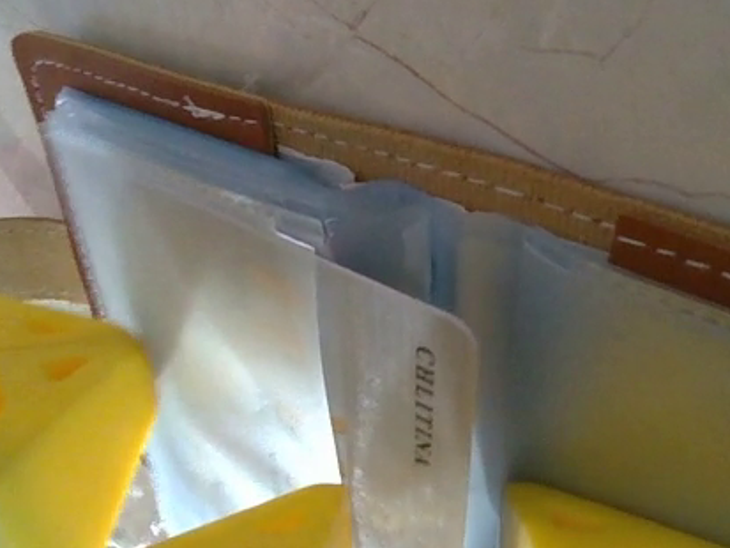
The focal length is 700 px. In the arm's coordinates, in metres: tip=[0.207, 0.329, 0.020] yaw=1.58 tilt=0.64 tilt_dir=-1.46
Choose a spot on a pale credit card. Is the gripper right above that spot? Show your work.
Pale credit card: at (405, 414)
Going straight down, the gripper lands at: (425, 519)
Gap right in the image ≈ 0.000 m
Gap up in the image ≈ 0.021 m
Image right, in the arm's axes = (cos(yaw), sin(yaw)) = (cos(1.58), sin(1.58)) = (-0.009, 1.000)
Image up, in the arm's axes = (-sin(yaw), cos(yaw)) = (-1.000, -0.009)
Move = gap right × image right + gap up × image up = 0.000 × (-0.009, 1.000) + 0.021 × (-1.000, -0.009) = (-0.021, 0.000) m
Goal = tip + move = (0.207, 0.329) + (-0.021, 0.000) = (0.186, 0.329) m
Length of the move = √((-0.021)² + 0.000²) = 0.021 m
Lined up (within 0.02 m)? 0.021 ≥ 0.02, so no
